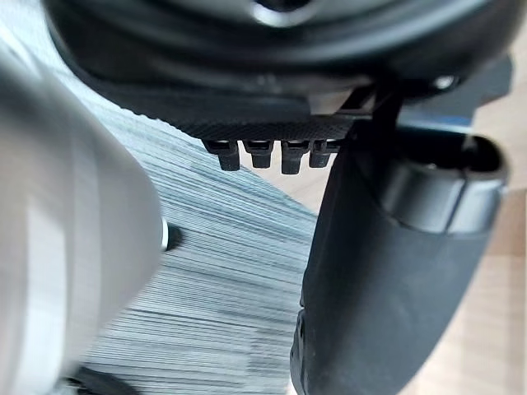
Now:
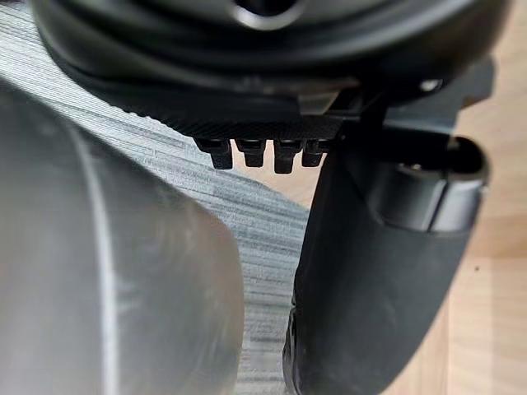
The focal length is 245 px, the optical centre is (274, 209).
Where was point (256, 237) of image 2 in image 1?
[237, 216]
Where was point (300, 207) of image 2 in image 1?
[285, 192]
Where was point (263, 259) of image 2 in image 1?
[242, 238]
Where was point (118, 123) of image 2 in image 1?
hidden
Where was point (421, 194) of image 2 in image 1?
on the gripper
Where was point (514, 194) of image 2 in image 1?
hidden
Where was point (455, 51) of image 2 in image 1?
on the gripper
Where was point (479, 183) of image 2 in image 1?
on the gripper
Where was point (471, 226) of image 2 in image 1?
on the gripper
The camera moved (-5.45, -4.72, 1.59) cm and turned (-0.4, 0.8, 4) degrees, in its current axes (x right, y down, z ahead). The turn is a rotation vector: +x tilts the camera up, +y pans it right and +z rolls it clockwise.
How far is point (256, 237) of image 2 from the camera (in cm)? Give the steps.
Match in image 1: (237, 216)
Lens distortion: small
Corrected for the turn = (237, 216) rotated by (0.4, -0.8, -4) degrees = (234, 217)
Parallax in x = 234 − 256 = -22 px
Pixels from centre = 234 − 274 = -40 px
Depth = (focal length × move right − pixels from centre × move ahead) ÷ parallax = (245 × (-5.45) − (-40) × 1.59) ÷ (-22) = (-1335.25 − (-63.6)) ÷ (-22) = -1271.65 ÷ (-22) = 57.8 cm
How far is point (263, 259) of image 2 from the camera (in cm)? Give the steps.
Match in image 1: (242, 238)
Lens distortion: small
Corrected for the turn = (242, 238) rotated by (0.4, -0.8, -4) degrees = (241, 239)
Parallax in x = 241 − 263 = -22 px
Pixels from centre = 241 − 274 = -33 px
Depth = (focal length × move right − pixels from centre × move ahead) ÷ parallax = (245 × (-5.45) − (-33) × 1.59) ÷ (-22) = (-1335.25 − (-52.47)) ÷ (-22) = -1282.78 ÷ (-22) = 58.3 cm
